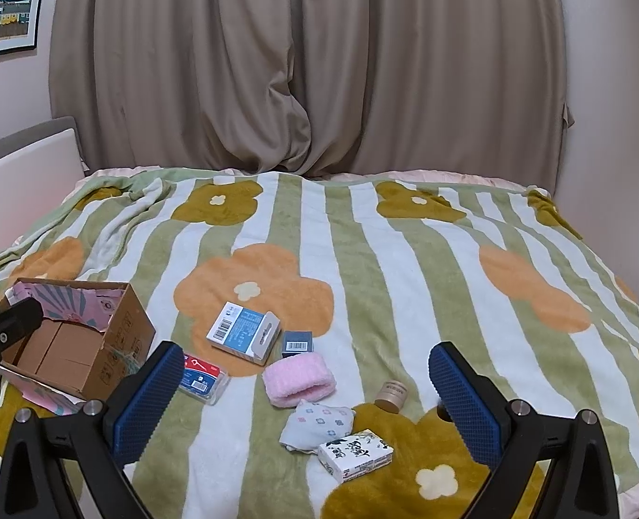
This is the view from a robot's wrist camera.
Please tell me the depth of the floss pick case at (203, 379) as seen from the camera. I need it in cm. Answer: 31.5 cm
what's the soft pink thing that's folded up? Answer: a small rolled-up towel or cloth
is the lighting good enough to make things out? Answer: yes, the light is soft and even, and most things are easy to see.
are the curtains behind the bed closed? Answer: yes, they're drawn shut across the back.
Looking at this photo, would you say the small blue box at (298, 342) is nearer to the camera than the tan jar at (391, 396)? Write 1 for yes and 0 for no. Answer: 0
